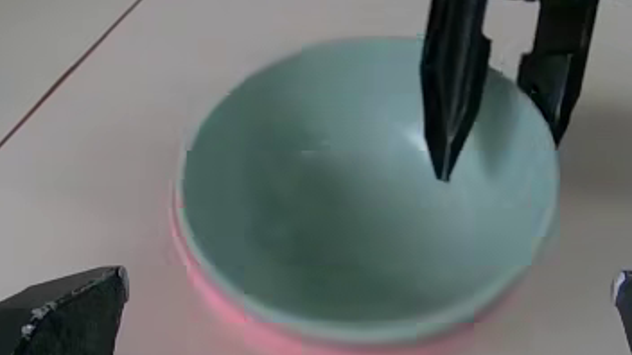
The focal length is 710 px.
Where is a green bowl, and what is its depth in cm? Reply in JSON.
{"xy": [315, 214], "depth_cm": 27.6}
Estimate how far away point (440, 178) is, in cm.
24.9
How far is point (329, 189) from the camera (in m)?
0.278
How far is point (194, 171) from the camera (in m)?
0.242
